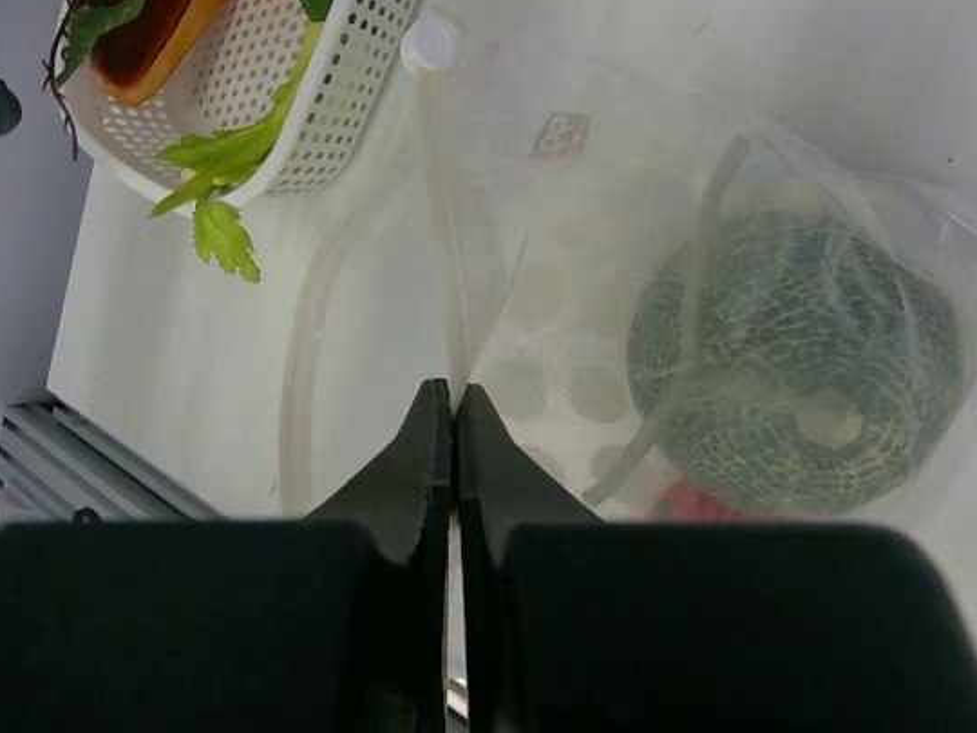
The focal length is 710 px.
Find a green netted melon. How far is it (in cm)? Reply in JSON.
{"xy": [820, 390], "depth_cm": 30.7}
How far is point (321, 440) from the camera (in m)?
0.481
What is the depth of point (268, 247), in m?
0.503
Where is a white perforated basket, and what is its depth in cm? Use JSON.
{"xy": [245, 55], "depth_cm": 51.0}
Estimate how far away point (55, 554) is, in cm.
3.3
